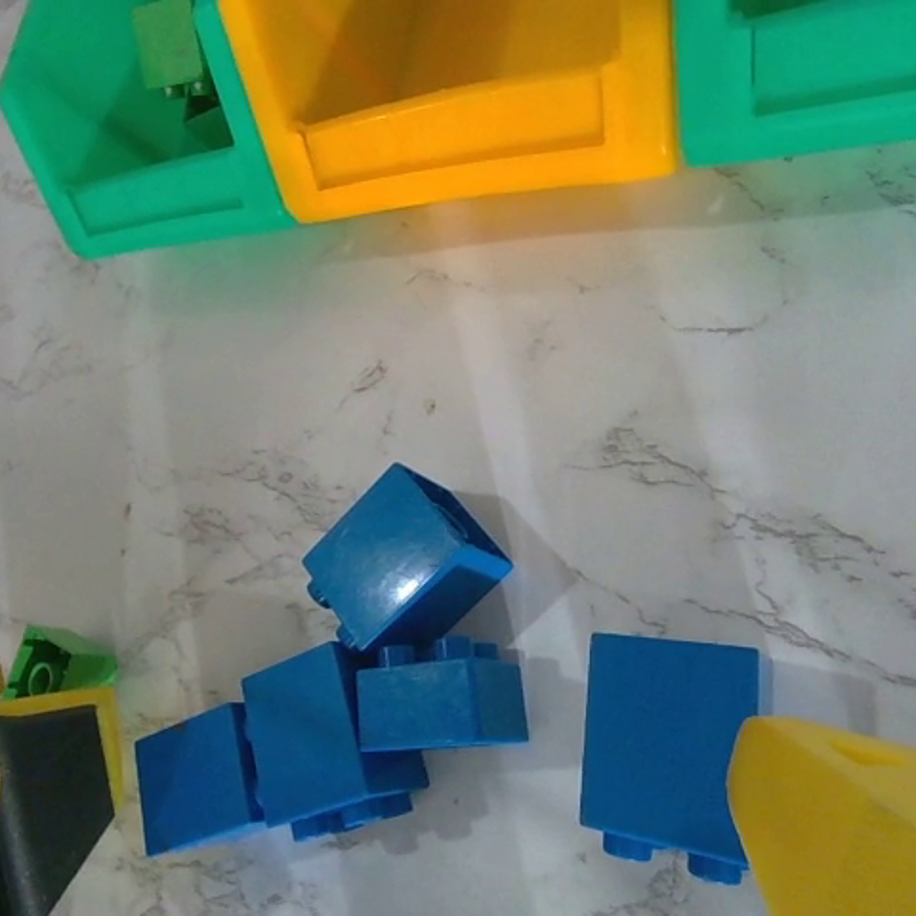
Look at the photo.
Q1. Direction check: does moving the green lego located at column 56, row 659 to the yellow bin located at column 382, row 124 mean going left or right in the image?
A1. right

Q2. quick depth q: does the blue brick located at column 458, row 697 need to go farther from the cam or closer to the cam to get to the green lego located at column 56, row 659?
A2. farther

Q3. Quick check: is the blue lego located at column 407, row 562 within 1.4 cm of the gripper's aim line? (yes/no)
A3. no

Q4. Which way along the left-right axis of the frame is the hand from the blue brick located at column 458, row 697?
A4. left

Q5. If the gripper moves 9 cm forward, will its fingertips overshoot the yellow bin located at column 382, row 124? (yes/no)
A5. no

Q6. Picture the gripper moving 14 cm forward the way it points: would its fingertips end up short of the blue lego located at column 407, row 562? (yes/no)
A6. no

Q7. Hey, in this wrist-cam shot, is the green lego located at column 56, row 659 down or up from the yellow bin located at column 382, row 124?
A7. down

